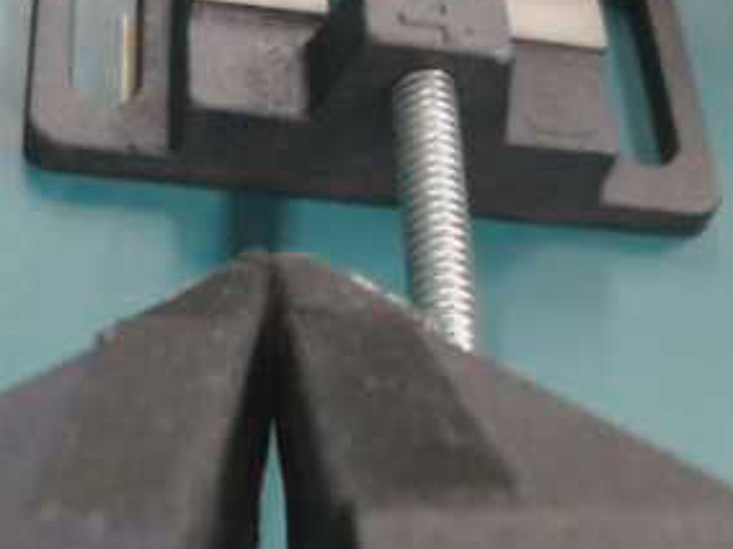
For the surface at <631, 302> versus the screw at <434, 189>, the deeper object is the surface at <631, 302>.
